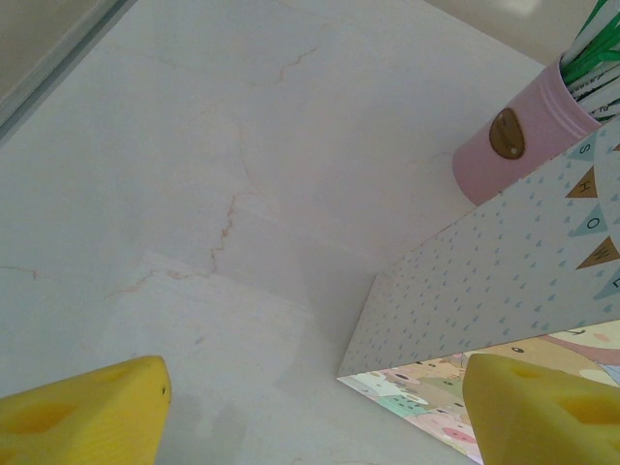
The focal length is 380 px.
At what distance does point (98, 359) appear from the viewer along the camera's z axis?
27.8 centimetres

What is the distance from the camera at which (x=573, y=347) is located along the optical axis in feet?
0.450

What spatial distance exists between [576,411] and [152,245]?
12.34 inches

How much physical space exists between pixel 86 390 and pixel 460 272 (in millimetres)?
202

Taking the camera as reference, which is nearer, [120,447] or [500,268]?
[120,447]

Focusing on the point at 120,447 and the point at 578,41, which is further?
the point at 578,41

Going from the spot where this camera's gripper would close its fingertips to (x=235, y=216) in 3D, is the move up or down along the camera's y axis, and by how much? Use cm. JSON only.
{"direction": "up", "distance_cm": 4.9}

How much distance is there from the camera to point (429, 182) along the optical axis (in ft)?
1.471

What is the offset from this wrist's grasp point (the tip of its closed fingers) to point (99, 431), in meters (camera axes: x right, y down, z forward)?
(-0.038, 0.000, -0.028)

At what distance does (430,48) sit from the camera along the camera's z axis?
21.92 inches

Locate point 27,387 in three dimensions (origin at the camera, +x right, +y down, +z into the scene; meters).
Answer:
(-0.195, 0.107, 0.260)

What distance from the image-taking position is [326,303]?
34.9 cm

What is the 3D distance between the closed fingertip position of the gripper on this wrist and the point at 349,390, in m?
0.253

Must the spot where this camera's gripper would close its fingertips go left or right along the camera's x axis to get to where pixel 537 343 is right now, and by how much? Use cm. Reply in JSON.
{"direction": "right", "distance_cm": 8.6}

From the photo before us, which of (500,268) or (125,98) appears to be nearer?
(500,268)

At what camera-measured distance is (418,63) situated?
0.534m

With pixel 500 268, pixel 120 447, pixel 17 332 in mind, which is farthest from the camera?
pixel 17 332

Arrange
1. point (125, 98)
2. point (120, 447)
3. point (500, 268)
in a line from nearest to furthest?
point (120, 447) → point (500, 268) → point (125, 98)

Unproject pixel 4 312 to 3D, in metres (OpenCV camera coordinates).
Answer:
(-0.222, 0.058, 0.273)

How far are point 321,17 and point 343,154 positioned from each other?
0.723 ft

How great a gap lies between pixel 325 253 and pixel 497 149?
21.6cm

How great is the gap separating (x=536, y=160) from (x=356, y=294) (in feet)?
0.734

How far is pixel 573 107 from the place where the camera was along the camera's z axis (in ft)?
1.076

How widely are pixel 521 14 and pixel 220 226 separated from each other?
0.597 m

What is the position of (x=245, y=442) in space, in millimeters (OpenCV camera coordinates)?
(-49, 159, 285)

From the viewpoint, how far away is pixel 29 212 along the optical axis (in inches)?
12.00

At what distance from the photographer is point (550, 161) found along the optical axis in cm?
20.0
